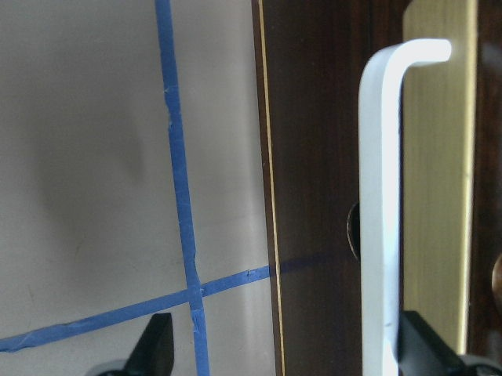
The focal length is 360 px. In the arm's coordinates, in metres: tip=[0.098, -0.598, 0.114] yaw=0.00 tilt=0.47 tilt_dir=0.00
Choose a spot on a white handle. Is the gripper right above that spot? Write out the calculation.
White handle: at (386, 68)
Spot straight below the gripper: (197, 252)
Gap right in the image: about 0.019 m
Gap up in the image: about 0.101 m
Image right, in the arm's axes = (cos(yaw), sin(yaw)) = (cos(0.00), sin(0.00)) = (1.000, 0.000)
Image up, in the arm's axes = (-sin(yaw), cos(yaw)) = (0.000, 1.000)
Move = gap right * image right + gap up * image up = 0.019 * (1.000, 0.000) + 0.101 * (0.000, 1.000) = (0.019, 0.101) m
New position = tip + move = (0.098, -0.598) + (0.019, 0.101) = (0.117, -0.497) m
Length of the move = sqrt(0.019^2 + 0.101^2) = 0.103 m
Lined up (within 0.02 m)? 0.103 >= 0.02, so no
